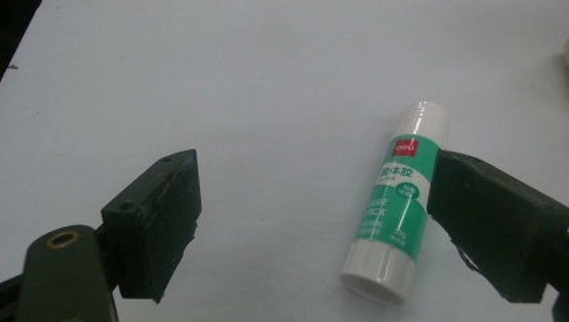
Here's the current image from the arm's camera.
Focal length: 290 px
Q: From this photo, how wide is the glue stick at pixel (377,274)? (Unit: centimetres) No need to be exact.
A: 2 centimetres.
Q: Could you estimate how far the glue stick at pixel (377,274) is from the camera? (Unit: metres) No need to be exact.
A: 0.10 metres.
